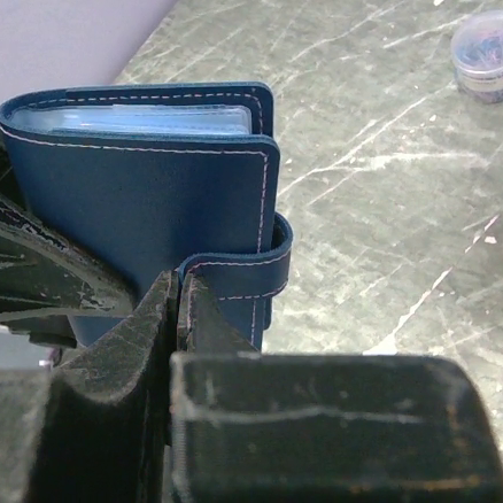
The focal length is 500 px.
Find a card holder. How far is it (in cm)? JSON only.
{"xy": [146, 161], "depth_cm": 12.7}
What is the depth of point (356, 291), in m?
0.453
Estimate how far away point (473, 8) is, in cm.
48.5
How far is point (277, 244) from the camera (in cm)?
14.9
